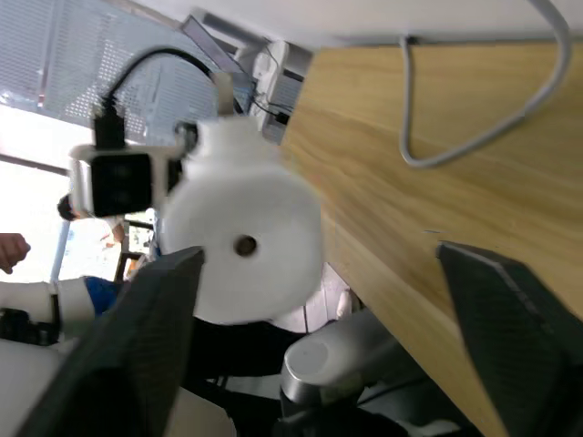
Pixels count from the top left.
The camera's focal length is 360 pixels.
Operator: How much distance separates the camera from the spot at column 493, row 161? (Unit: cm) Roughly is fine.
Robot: 32 centimeters.
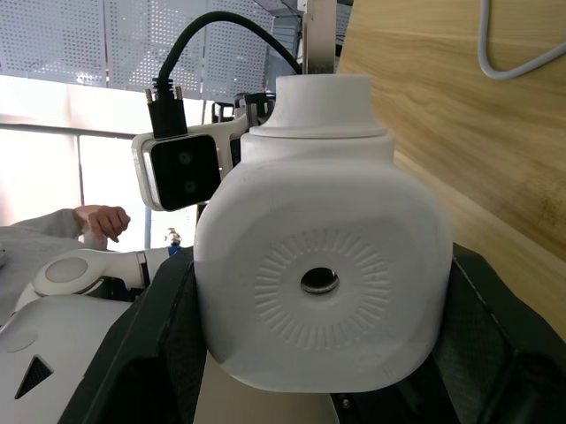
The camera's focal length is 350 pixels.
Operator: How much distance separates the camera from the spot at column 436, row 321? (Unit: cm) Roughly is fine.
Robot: 8 centimeters.
